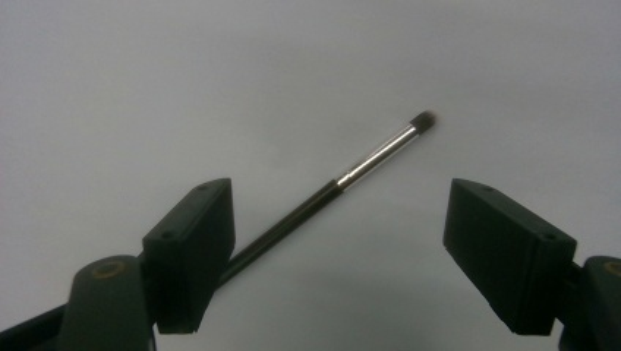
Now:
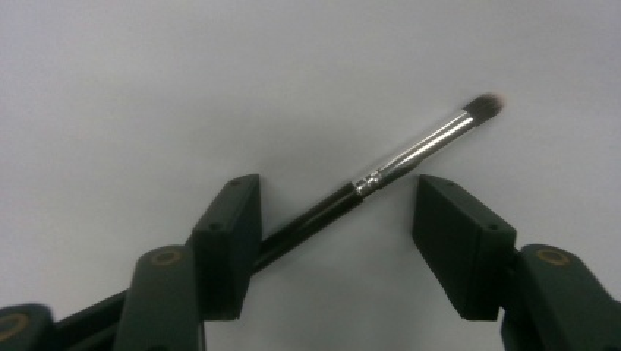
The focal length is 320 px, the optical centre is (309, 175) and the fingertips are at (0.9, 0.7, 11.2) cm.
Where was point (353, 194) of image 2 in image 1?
[334, 187]
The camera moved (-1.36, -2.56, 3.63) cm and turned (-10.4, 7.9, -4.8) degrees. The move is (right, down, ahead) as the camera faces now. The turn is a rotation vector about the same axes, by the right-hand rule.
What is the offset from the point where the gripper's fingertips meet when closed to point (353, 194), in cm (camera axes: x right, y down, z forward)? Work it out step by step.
Match in image 1: (334, 187)
Lens distortion: small
Corrected for the turn = (334, 187) rotated by (10.4, -7.9, 4.8) degrees = (291, 129)
Parallax in y = 129 − 194 = -65 px
Pixels from centre = 129 − 175 = -46 px
Depth = (focal length × move down − pixels from centre × move ahead) / parallax = (320 × (-2.56) − (-46) × 3.63) / (-65) = (-819.2 − (-166.98)) / (-65) = -652.22 / (-65) = 10.0 cm
Right of the camera = (x − centre x) × depth / focal length = (353 − 309) × 10.0 / 320 = 1.4 cm
Down from the camera = (y − centre y) × depth / focal length = (194 − 175) × 10.0 / 320 = 0.6 cm
From the fingertips = (right, down, depth) − fingertips = (1.4, 0.6, 10.0) − (0.9, 0.7, 11.2) = (0.5, -0.1, -1.2) cm
Between the fingers? yes
